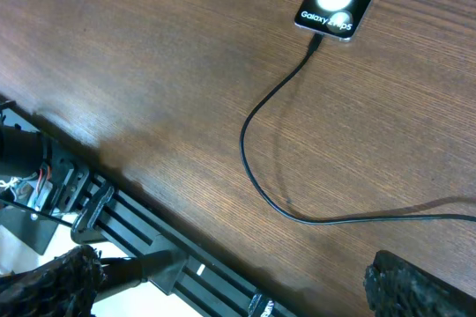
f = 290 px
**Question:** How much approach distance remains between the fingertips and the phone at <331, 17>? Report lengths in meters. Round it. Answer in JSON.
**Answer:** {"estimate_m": 0.29}

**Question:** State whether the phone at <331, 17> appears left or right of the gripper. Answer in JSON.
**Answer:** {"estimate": "right"}

